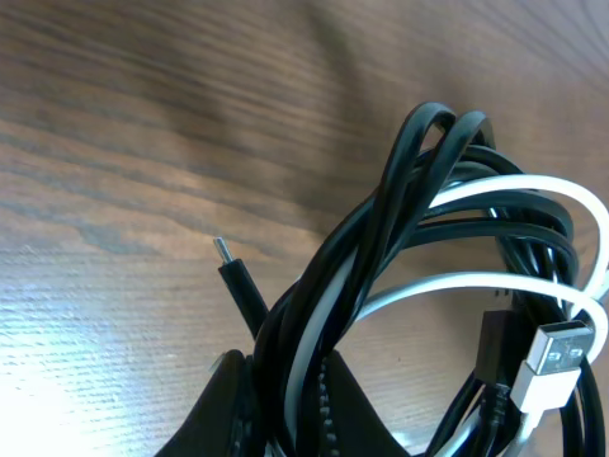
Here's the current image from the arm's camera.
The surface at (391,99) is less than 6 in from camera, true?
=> Nope
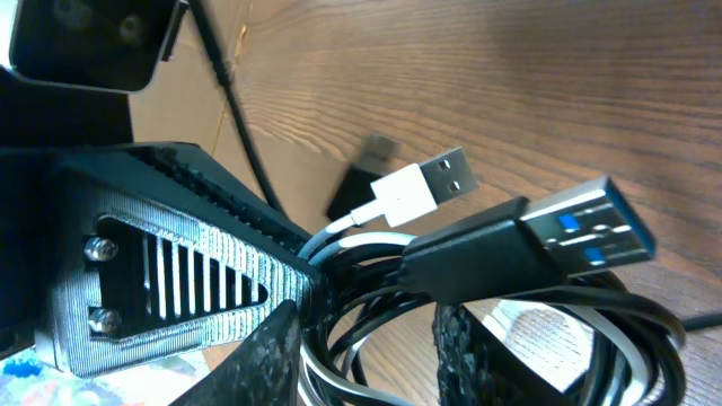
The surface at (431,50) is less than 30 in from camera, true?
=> Yep
